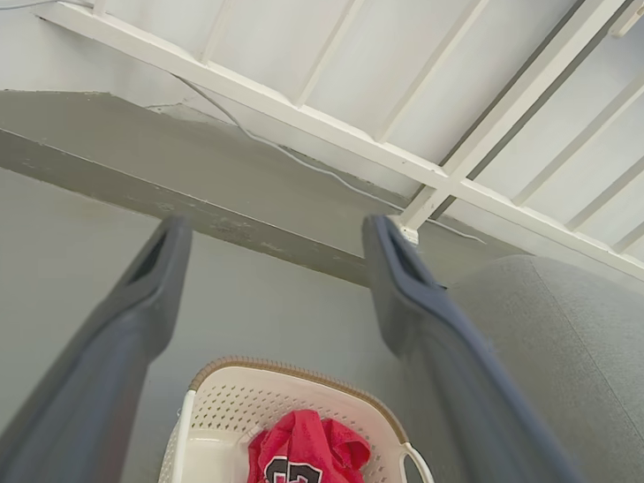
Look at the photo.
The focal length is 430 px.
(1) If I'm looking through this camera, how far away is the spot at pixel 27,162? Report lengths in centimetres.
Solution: Around 66.1cm
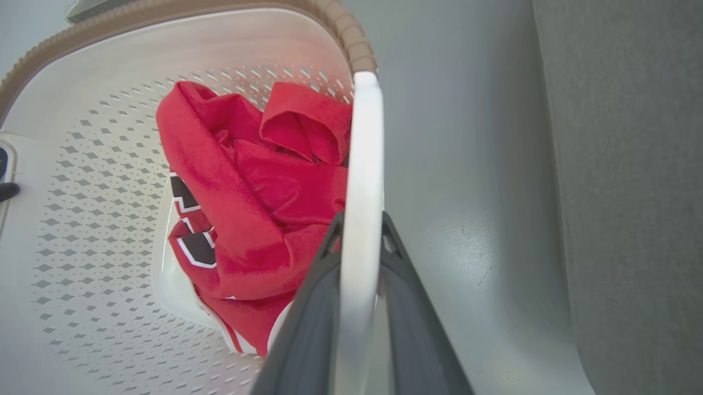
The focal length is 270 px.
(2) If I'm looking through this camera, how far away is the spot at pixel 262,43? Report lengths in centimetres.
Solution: Around 15.1cm
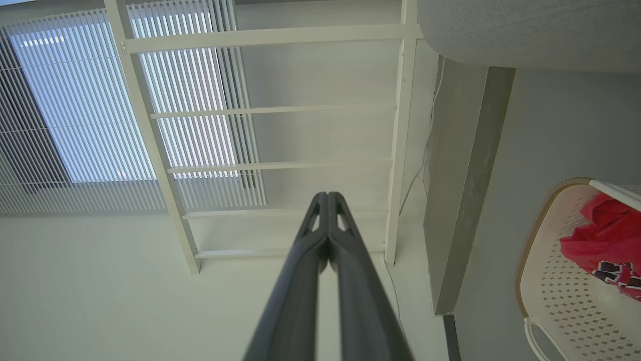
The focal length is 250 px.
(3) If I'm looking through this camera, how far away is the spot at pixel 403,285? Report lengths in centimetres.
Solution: Around 102.8cm
